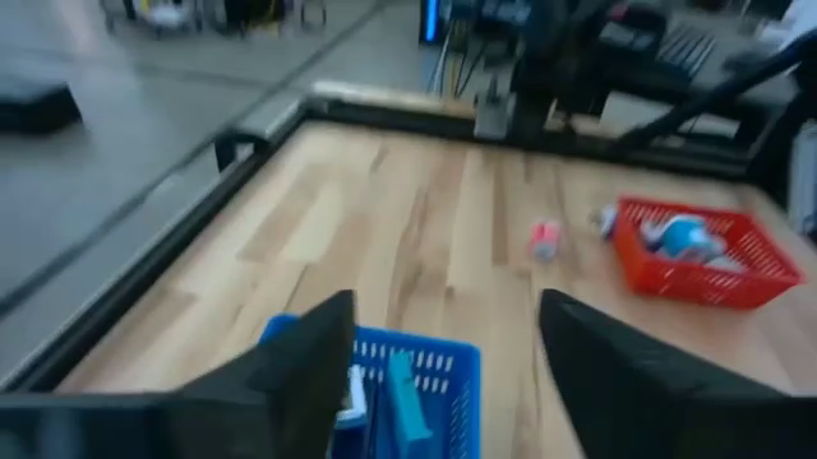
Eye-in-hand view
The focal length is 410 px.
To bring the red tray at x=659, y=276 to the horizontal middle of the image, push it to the left.
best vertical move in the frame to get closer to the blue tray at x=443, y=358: down
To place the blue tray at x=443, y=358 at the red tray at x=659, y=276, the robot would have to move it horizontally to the right in the image.
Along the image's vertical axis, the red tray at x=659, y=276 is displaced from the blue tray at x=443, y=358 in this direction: up.
